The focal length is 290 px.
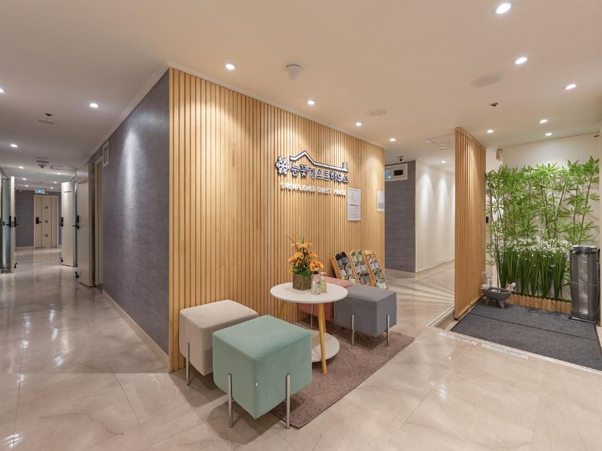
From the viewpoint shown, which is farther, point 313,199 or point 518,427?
point 313,199

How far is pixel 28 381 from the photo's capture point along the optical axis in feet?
8.88

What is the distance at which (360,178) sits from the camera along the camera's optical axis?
5761mm

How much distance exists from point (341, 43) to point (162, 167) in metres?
2.22

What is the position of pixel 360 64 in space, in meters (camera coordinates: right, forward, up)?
(0.63, 3.08, 1.73)

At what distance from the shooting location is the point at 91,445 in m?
1.97

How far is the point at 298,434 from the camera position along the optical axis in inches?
84.4

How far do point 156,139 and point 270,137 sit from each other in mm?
1461

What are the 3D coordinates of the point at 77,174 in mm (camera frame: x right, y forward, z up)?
(-5724, 7134, 1309)

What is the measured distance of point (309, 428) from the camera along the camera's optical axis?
220 centimetres

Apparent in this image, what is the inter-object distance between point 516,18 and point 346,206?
3401 mm

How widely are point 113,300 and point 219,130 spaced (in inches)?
151

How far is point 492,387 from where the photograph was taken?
2819mm

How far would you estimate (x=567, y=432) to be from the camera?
2255 millimetres

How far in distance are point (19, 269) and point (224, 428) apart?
10.4 meters

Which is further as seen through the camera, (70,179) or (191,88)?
(70,179)

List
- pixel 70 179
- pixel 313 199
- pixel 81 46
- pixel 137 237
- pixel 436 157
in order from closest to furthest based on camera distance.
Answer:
pixel 81 46 < pixel 137 237 < pixel 313 199 < pixel 436 157 < pixel 70 179

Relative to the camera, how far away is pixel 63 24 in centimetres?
234

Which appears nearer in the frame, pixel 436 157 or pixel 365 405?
pixel 365 405

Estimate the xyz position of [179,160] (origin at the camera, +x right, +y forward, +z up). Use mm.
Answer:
(-1304, 3005, 694)

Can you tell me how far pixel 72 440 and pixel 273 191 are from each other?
10.2 ft

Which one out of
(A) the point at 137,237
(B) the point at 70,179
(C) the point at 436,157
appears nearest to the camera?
(A) the point at 137,237

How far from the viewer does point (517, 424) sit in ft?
7.58
